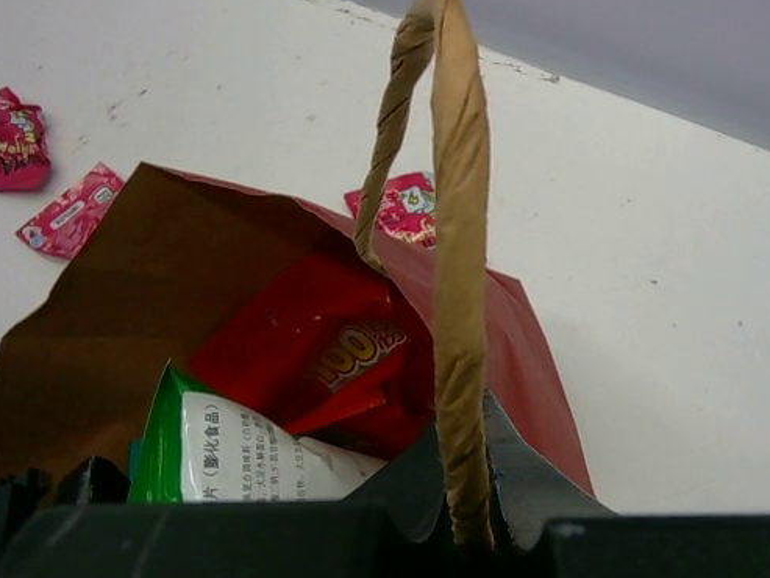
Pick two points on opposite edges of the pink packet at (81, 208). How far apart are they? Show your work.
Physical size: about 8.6 cm
Edge pixels: (39, 251), (115, 175)
Apparent size = sqrt((115 - 39)^2 + (251 - 175)^2) = 107 px
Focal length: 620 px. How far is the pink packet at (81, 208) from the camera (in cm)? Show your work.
Depth = focal length * physical size / apparent size = 620 * 8.6 / 107 = 49.8 cm
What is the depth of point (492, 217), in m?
0.528
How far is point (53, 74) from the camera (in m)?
0.579
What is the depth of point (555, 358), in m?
0.473
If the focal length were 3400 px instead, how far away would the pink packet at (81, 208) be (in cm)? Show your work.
Depth = focal length * physical size / apparent size = 3400 * 8.6 / 107 = 273.3 cm
